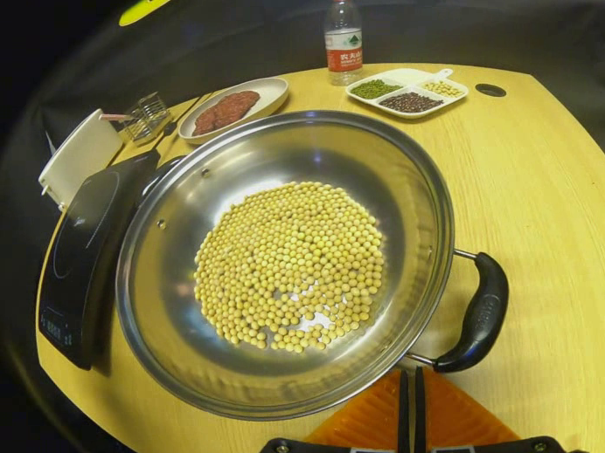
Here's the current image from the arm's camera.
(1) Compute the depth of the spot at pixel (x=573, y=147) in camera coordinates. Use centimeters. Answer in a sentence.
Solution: The range from the camera to the spot at pixel (x=573, y=147) is 22.7 cm.
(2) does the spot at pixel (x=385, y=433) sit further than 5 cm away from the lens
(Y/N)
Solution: Y.
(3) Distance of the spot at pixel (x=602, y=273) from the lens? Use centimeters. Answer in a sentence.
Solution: The spot at pixel (x=602, y=273) lies at roughly 13.3 cm from the camera.
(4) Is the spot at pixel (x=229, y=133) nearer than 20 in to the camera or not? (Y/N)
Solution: Y.
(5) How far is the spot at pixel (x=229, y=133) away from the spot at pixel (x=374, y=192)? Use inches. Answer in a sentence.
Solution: A straight line from the spot at pixel (x=229, y=133) to the spot at pixel (x=374, y=192) would be 6.5 in long.
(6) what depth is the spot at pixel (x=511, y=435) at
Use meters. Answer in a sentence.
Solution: The estimated depth of the spot at pixel (x=511, y=435) from the camera is 0.048 m.
